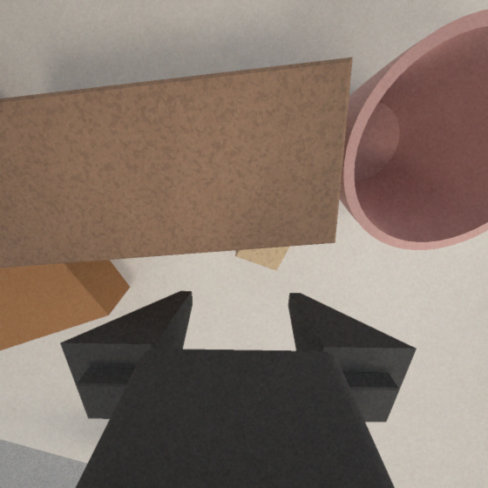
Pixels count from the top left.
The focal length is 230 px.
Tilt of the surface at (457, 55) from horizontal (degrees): 83
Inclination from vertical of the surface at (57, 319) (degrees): 90
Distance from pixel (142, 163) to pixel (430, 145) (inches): 6
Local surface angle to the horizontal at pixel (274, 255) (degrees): 0
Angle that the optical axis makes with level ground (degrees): 64
